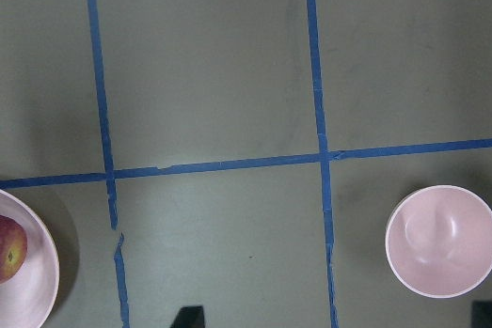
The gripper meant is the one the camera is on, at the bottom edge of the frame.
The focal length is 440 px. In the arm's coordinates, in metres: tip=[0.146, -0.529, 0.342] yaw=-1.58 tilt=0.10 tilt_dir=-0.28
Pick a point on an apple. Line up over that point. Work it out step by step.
Apple: at (13, 239)
Going straight down, the gripper lands at: (308, 204)
Error right in the image ≈ -0.309 m
Error up in the image ≈ -0.025 m
Image right, in the arm's axes = (cos(yaw), sin(yaw)) = (cos(-1.58), sin(-1.58)) = (-0.009, -1.000)
Image up, in the arm's axes = (-sin(yaw), cos(yaw)) = (1.000, -0.009)
Move = error right × image right + error up × image up = -0.309 × (-0.009, -1.000) + (-0.025) × (1.000, -0.009) = (-0.022, 0.309) m
Goal = tip + move = (0.146, -0.529) + (-0.022, 0.309) = (0.124, -0.220) m
Length of the move = √((-0.022)² + 0.309²) = 0.310 m
Lined up before the move (within 0.02 m)? 0.310 ≥ 0.02, so no
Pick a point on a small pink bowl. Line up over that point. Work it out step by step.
Small pink bowl: at (442, 242)
Going straight down, the gripper lands at: (308, 204)
Error right in the image ≈ 0.154 m
Error up in the image ≈ -0.047 m
Image right, in the arm's axes = (cos(yaw), sin(yaw)) = (cos(-1.58), sin(-1.58)) = (-0.009, -1.000)
Image up, in the arm's axes = (-sin(yaw), cos(yaw)) = (1.000, -0.009)
Move = error right × image right + error up × image up = 0.154 × (-0.009, -1.000) + (-0.047) × (1.000, -0.009) = (-0.048, -0.154) m
Goal = tip + move = (0.146, -0.529) + (-0.048, -0.154) = (0.098, -0.683) m
Length of the move = √((-0.048)² + (-0.154)²) = 0.161 m
Lined up before the move (within 0.02 m)? 0.161 ≥ 0.02, so no
